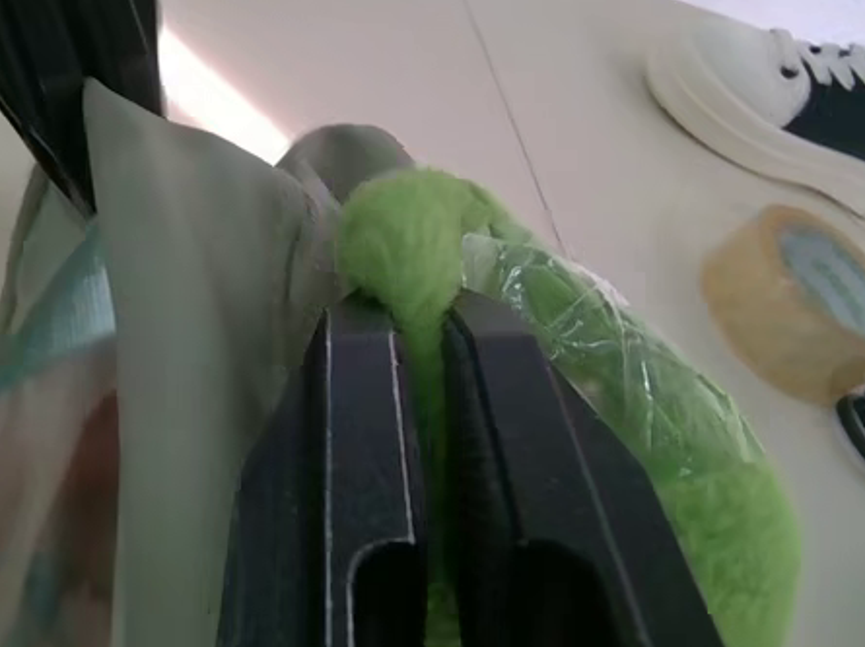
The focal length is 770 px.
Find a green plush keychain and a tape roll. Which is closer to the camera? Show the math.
Green plush keychain: pixel (422, 234), depth ≈ 9.3 cm
Tape roll: pixel (811, 315), depth ≈ 41.0 cm
Depths: 9.3 < 41.0
Closer to the camera: green plush keychain
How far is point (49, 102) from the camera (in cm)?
13.7
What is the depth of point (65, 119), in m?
0.14
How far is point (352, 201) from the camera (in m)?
0.10
